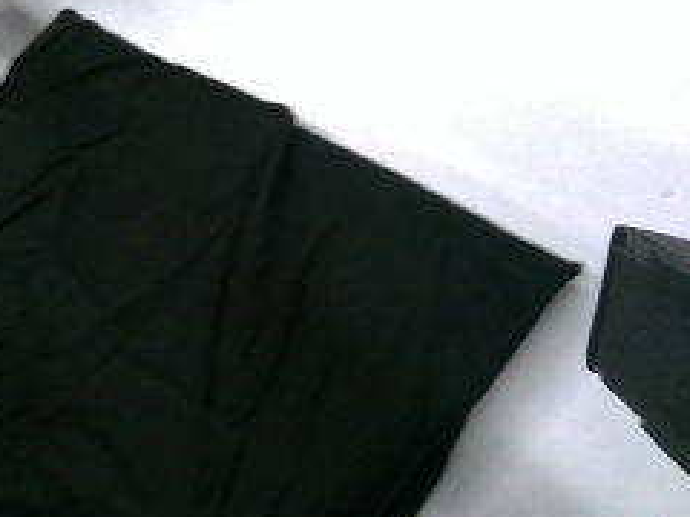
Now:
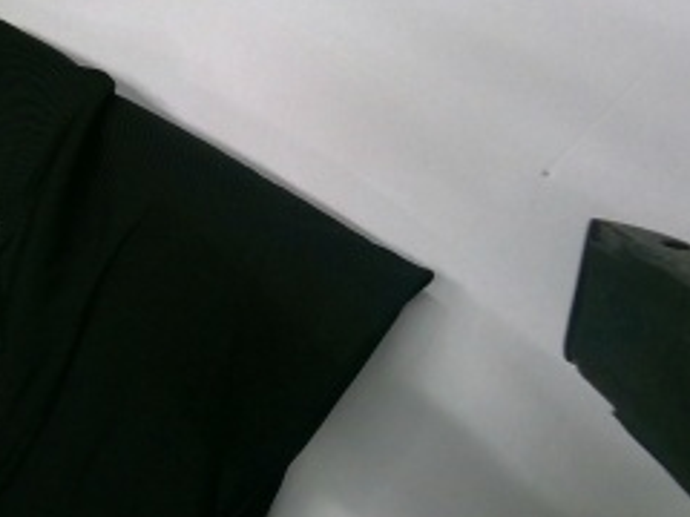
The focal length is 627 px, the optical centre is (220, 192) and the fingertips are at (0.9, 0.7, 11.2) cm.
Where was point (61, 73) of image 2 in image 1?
[245, 107]
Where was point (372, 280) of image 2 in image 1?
[526, 273]
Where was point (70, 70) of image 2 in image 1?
[252, 105]
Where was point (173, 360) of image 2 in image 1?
[367, 331]
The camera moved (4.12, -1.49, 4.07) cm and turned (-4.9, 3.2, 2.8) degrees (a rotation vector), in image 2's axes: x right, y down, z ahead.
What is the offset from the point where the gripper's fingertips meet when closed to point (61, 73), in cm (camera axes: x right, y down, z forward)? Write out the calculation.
Same point in image 1: (245, 107)
Lens distortion: small
With the camera's turn undone = (245, 107) rotated by (4.9, -3.2, -2.8) degrees = (205, 51)
Disparity in x = 205 - 61 = 144 px
Pixels from centre = 205 - 220 = -15 px
Depth = (focal length * move right - pixels from centre * move ahead) / disparity = (627 * 4.12 - (-15) * 4.07) / 144 = (2583.24 - (-61.05)) / 144 = 2644.29 / 144 = 18.4 cm
Right of the camera = (x - centre x) * depth / focal length = (61 - 220) * 18.4 / 627 = -4.7 cm
Down from the camera = (y - centre y) * depth / focal length = (73 - 192) * 18.4 / 627 = -3.5 cm
From the fingertips = (right, down, depth) - fingertips = (-4.7, -3.5, 18.4) - (0.9, 0.7, 11.2) = (-5.6, -4.2, 7.2) cm
Between the fingers? no
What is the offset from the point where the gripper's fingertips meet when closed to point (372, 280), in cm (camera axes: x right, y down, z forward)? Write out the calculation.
Same point in image 1: (526, 273)
Lens distortion: small
With the camera's turn undone = (526, 273) rotated by (4.9, -3.2, -2.8) degrees = (484, 204)
Disparity in x = 484 - 372 = 112 px
Pixels from centre = 484 - 220 = 264 px
Depth = (focal length * move right - pixels from centre * move ahead) / disparity = (627 * 4.12 - 264 * 4.07) / 112 = (2583.24 - 1074.48) / 112 = 1508.76 / 112 = 13.5 cm
Right of the camera = (x - centre x) * depth / focal length = (372 - 220) * 13.5 / 627 = 3.3 cm
Down from the camera = (y - centre y) * depth / focal length = (280 - 192) * 13.5 / 627 = 1.9 cm
From the fingertips = (right, down, depth) - fingertips = (3.3, 1.9, 13.5) - (0.9, 0.7, 11.2) = (2.4, 1.2, 2.3) cm
Between the fingers? no
